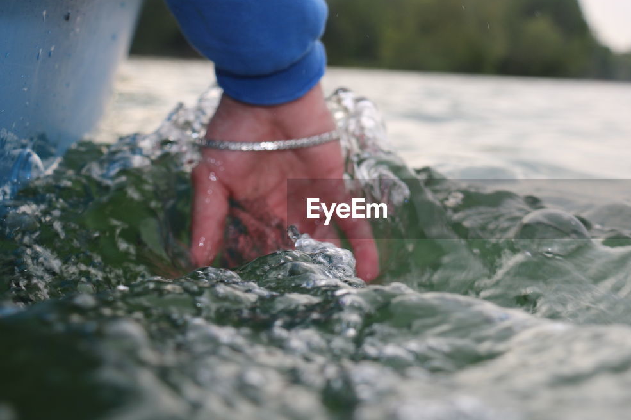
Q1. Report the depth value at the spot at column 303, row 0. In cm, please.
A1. 46.1 cm

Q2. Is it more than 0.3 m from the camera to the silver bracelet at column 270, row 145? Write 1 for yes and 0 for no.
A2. 1

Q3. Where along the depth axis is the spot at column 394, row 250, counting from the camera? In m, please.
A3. 0.511 m

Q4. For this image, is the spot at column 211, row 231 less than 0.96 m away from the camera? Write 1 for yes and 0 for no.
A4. 1

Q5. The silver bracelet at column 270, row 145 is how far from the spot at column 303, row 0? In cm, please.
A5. 7.7 cm

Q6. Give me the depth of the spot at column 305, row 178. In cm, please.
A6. 51.3 cm

